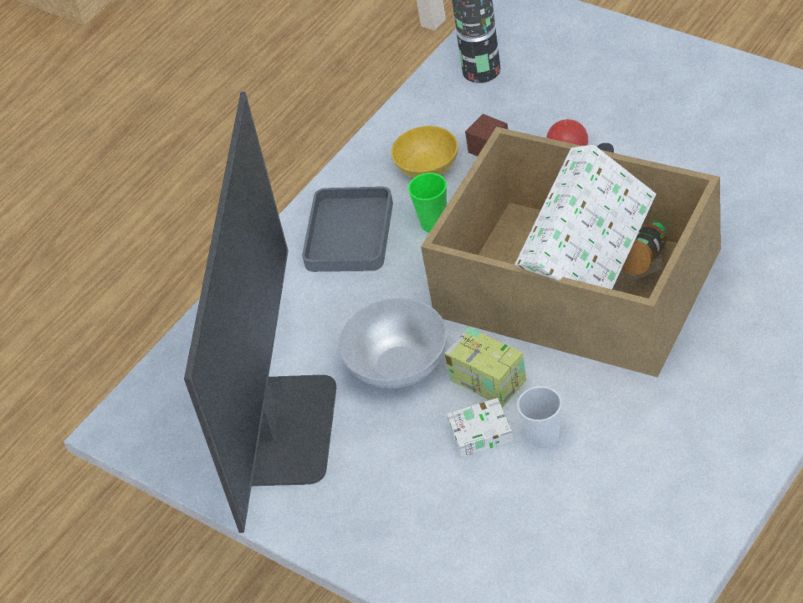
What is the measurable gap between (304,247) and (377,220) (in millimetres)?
146

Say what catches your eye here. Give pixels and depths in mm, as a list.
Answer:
- monitor [248, 343]: 2675 mm
- cup [428, 198]: 3070 mm

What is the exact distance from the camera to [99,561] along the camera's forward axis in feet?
11.572

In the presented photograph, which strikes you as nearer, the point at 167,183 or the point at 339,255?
the point at 339,255

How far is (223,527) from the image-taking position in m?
2.779

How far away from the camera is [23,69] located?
4.629 meters

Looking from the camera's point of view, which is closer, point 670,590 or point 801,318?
point 670,590

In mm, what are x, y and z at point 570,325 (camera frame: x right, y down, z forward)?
(272, 38, 2856)

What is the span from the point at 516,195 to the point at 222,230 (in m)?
0.749

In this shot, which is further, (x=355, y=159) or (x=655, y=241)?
(x=355, y=159)

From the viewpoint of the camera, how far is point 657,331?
2784 millimetres

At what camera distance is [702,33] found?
4343 millimetres

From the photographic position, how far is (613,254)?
284.8 cm

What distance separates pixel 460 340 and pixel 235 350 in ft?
1.424

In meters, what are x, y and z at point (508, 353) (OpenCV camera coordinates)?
(0.170, 0.083, 2.837)

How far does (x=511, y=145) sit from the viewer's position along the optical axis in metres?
3.051

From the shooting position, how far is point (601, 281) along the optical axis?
2835mm

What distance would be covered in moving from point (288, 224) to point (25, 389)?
0.958 meters
